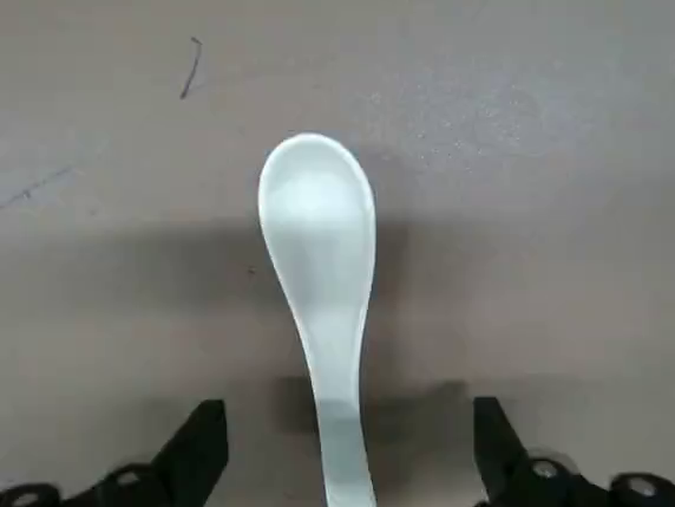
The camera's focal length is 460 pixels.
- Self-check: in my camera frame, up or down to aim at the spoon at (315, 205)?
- up
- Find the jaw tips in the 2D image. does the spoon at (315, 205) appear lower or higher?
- higher
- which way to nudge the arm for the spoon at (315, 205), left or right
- left
